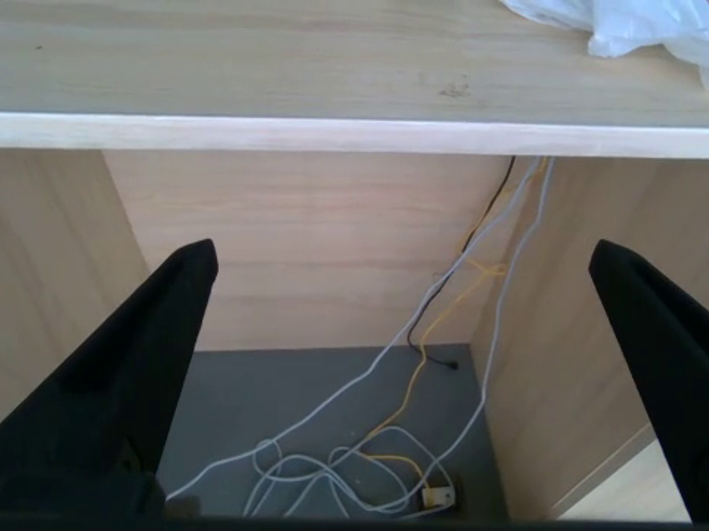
Camera distance of the spot at pixel <449, 61>?
[A] 29.2 centimeters
[B] 13.7 centimeters
[C] 20.0 centimeters
Answer: A
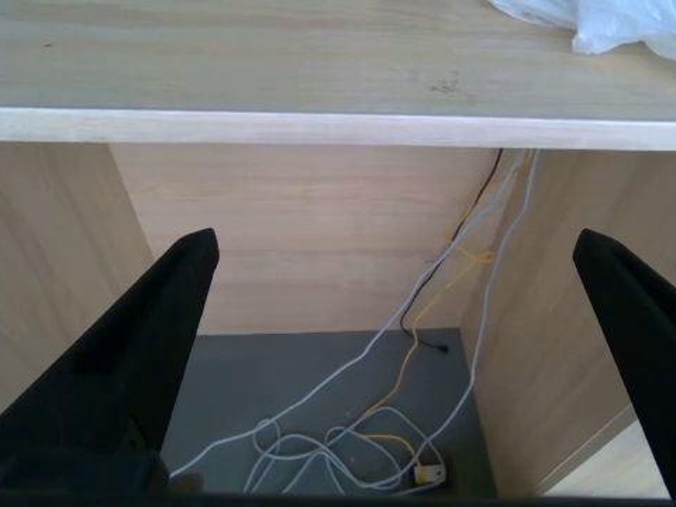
Camera distance of the spot at pixel <0, 78>?
[A] 14.5 centimeters
[B] 26.2 centimeters
[C] 8.0 centimeters
Answer: B
